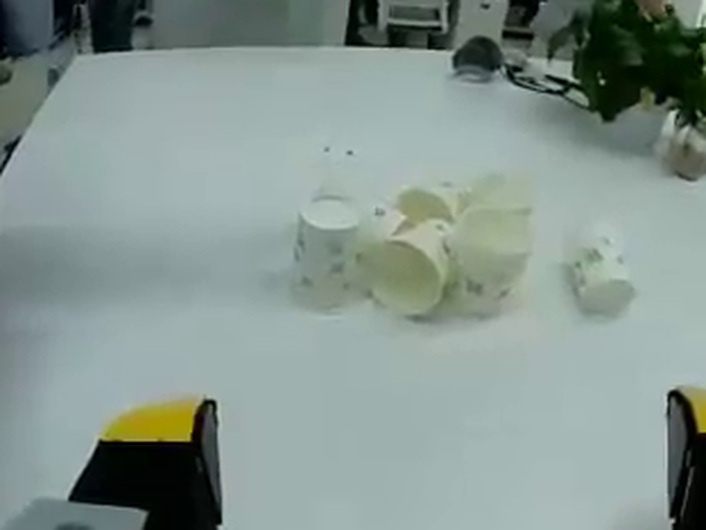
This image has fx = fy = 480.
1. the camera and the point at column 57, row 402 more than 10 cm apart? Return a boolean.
true
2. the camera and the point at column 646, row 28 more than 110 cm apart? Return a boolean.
false
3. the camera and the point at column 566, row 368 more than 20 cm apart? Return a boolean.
true
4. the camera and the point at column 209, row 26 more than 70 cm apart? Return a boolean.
true
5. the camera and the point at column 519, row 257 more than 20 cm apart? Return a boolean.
true
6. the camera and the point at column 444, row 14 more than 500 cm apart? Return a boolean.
false
